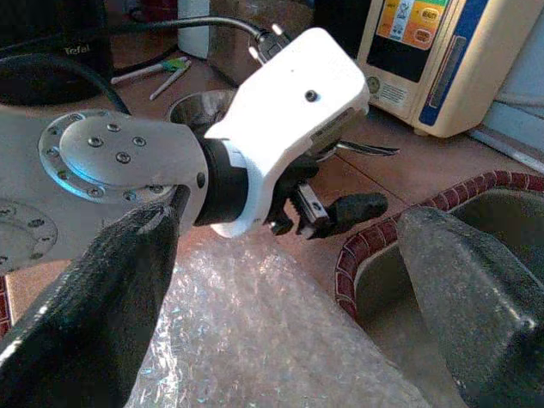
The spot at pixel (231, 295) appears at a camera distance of 16.9 centimetres.
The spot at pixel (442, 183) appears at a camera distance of 34.0 centimetres.
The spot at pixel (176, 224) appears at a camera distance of 9.6 centimetres.
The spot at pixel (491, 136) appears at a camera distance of 41.9 centimetres.
